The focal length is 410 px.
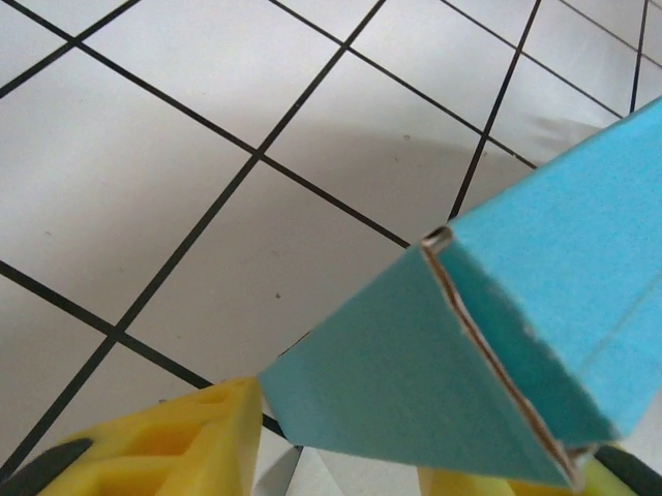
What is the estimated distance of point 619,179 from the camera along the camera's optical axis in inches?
2.38

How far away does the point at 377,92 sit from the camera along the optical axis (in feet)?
0.773

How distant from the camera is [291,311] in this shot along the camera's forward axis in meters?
0.170

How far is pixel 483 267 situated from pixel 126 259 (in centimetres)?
14.7

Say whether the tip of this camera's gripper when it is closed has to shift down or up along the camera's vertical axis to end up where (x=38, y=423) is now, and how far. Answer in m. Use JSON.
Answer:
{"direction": "down", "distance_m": 0.022}

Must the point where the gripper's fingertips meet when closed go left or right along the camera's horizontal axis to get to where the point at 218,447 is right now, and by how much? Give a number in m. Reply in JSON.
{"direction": "left", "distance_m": 0.019}

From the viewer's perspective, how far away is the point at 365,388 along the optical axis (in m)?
0.075

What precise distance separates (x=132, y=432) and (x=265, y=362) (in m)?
0.093

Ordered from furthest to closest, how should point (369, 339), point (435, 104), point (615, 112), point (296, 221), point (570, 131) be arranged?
point (615, 112) > point (570, 131) > point (435, 104) > point (296, 221) > point (369, 339)

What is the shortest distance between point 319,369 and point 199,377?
0.078 metres

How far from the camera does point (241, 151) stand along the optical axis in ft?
0.633

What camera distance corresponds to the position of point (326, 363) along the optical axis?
0.279 ft

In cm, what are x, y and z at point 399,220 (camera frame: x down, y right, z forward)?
(-1.5, 3.5, 20.4)

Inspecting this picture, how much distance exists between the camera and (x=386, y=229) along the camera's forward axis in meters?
0.199

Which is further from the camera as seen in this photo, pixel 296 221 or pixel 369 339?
pixel 296 221

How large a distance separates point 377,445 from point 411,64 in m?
0.235

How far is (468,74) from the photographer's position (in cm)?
26.7

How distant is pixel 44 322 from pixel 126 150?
0.078 meters

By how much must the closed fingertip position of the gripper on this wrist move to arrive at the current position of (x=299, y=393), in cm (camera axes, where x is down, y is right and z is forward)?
(0.4, -0.9, 1.6)

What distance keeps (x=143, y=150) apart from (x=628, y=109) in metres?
0.341

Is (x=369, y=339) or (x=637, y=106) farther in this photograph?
(x=637, y=106)

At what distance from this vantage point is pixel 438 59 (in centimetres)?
26.4

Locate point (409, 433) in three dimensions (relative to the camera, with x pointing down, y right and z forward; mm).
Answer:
(31, 13, 69)

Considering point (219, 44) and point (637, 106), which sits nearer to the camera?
point (219, 44)

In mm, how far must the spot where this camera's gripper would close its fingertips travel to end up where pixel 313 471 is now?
72

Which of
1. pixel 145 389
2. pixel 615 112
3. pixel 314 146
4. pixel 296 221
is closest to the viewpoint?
pixel 145 389

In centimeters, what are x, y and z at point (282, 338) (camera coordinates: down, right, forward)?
(3.5, -1.9, 16.4)
